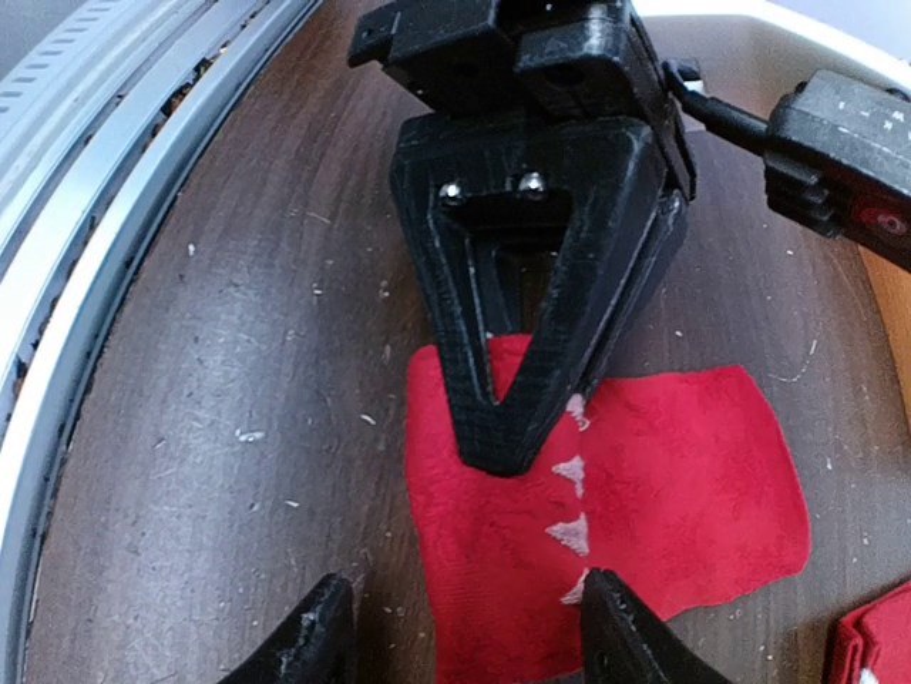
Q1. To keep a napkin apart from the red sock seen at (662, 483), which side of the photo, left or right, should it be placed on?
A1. left

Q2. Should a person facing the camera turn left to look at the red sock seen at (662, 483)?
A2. yes

